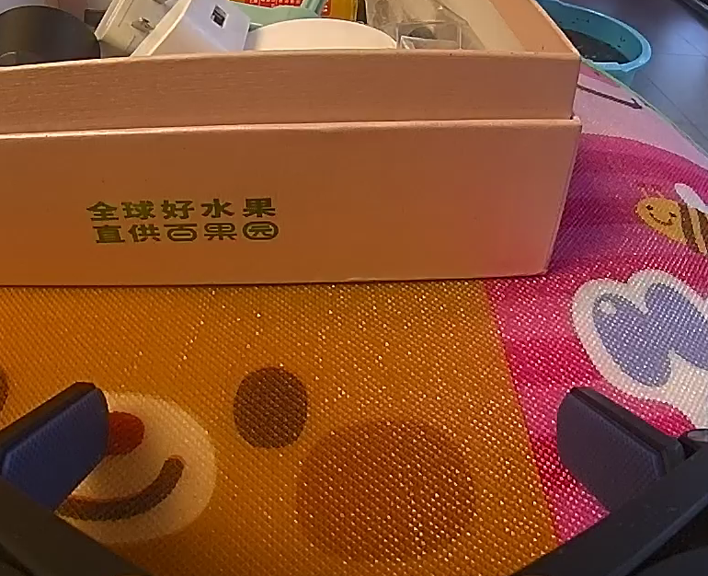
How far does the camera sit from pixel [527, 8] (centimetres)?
18.5

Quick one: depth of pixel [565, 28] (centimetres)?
145.2

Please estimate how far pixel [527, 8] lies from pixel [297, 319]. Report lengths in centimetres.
11.1

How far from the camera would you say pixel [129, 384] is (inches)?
6.5

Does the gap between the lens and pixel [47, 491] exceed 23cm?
No.

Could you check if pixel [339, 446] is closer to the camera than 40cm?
Yes.

